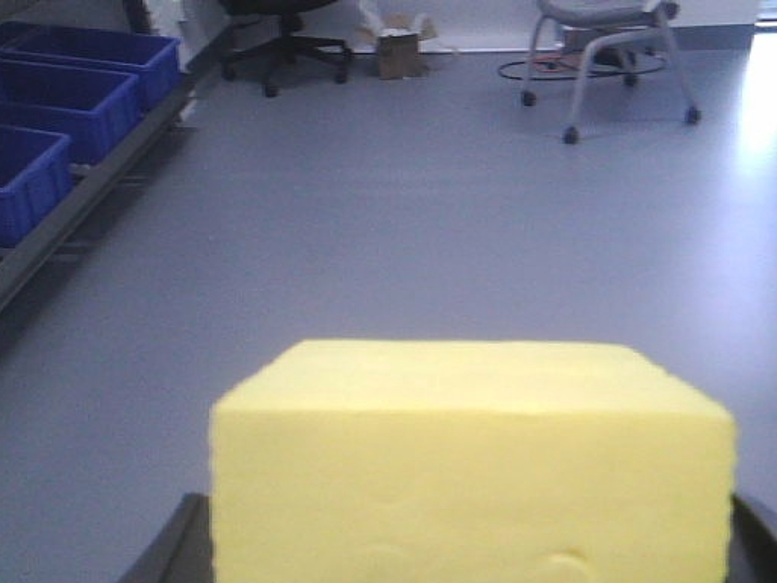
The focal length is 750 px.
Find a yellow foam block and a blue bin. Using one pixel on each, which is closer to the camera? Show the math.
Yellow foam block: pixel (468, 533), depth ≈ 8.0 cm
Blue bin: pixel (24, 170), depth ≈ 190.1 cm
Depths: 8.0 < 190.1
Answer: yellow foam block
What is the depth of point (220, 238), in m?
2.35
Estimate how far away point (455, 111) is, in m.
3.14
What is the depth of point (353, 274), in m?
2.13
